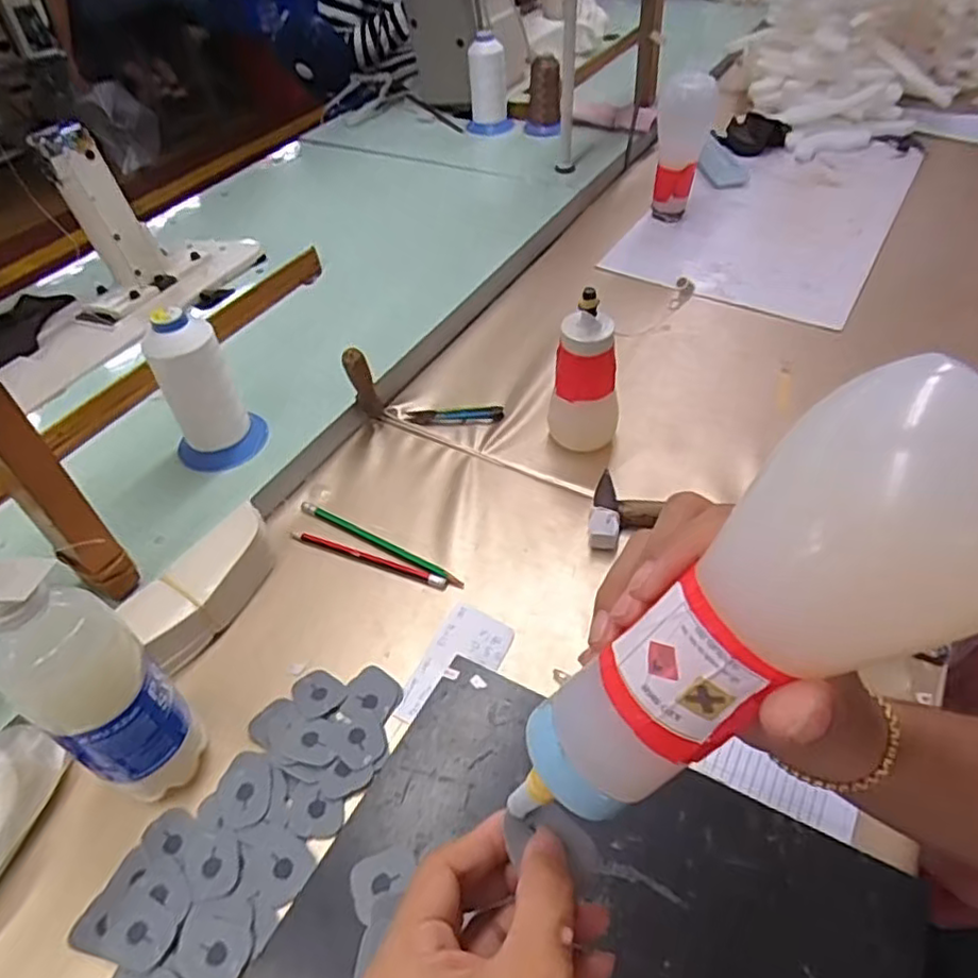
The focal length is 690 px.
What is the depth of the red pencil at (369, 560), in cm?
57.1
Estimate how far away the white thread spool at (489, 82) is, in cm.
110.4
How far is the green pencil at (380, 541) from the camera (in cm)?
58.4
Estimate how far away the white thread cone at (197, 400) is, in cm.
59.8
